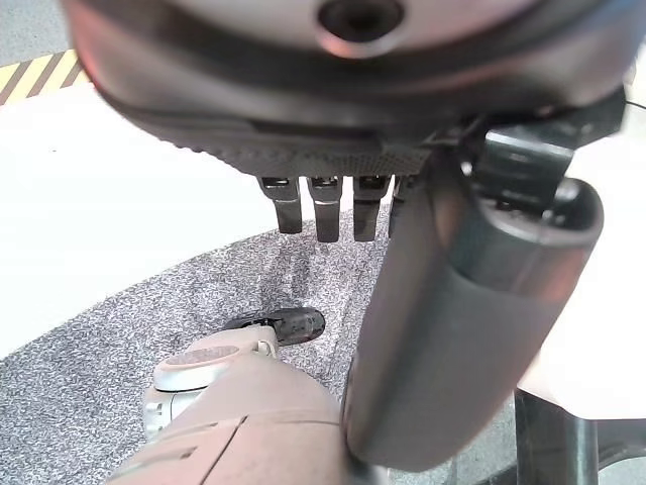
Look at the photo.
From the camera, how far is the spot at [328, 169]? Measure in centimeters. Just the number.
7
From the camera, how far is the spot at [259, 393]? Measure in centimeters. Just the number.
15
From the camera, how far is the spot at [150, 173]? Measure in centimeters. Just the number.
55
From the camera, how far is the spot at [81, 303]? Measure in centimeters. Just the number.
50
From the camera, how far is the spot at [424, 312]? Measure in centimeters. Just the number.
5
From the camera, how far is the spot at [285, 181]? Measure in centimeters. Just the number.
12
distance from camera to the spot at [284, 332]? Measure in centimeters. Just the number.
53
How far does the spot at [150, 173] sit from the spot at [328, 169]? Measure in centimeters. Just the number.
60
